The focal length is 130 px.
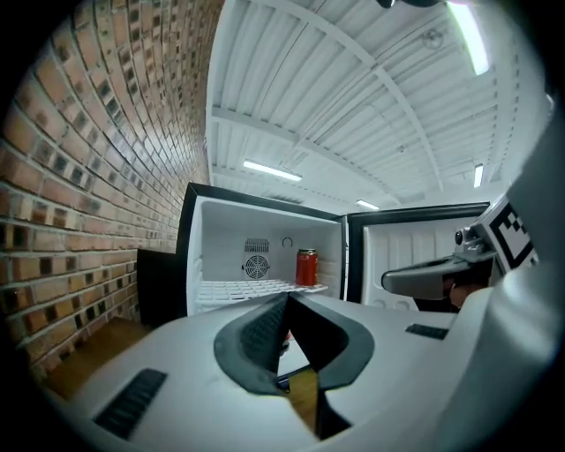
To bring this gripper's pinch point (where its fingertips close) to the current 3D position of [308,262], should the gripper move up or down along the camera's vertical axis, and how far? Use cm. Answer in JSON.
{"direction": "down", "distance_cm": 5.8}

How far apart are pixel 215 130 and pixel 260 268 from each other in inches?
88.36

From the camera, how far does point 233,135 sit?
5.959 feet

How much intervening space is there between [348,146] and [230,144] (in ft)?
6.593

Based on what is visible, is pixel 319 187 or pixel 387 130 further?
pixel 319 187

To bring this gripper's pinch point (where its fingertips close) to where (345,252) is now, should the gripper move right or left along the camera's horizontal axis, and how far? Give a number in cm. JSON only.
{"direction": "right", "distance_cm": 17.3}

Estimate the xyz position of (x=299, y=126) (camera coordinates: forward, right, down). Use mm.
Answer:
(1668, 226, -1423)

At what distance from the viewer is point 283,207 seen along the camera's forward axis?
11.38 inches

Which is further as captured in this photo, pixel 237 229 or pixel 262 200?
pixel 237 229

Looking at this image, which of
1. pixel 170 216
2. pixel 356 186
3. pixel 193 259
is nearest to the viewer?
pixel 193 259

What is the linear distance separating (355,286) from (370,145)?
2466mm

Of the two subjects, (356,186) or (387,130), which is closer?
(387,130)

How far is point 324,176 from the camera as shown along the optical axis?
9.392 ft

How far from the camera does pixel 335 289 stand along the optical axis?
0.358m

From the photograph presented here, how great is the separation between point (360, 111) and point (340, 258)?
1.951 metres

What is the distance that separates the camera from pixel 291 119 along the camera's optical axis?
1.552 m

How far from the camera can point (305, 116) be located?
4.833 ft

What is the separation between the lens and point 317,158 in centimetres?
228.8

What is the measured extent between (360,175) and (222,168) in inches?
120.57

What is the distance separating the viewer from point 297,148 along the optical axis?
76.27 inches

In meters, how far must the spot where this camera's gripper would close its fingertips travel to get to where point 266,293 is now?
0.235

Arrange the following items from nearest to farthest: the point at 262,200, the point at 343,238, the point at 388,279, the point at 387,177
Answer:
the point at 388,279 → the point at 262,200 → the point at 343,238 → the point at 387,177

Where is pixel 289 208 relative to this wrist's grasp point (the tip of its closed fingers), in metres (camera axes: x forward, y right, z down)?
(0.185, 0.003, -0.089)

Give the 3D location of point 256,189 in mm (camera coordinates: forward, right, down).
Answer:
(3602, -771, -986)

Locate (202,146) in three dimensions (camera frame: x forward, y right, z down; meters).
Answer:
(1.346, -1.001, -0.967)

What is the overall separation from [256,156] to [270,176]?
0.831 m

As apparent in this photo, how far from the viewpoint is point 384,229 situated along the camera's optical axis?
296 mm
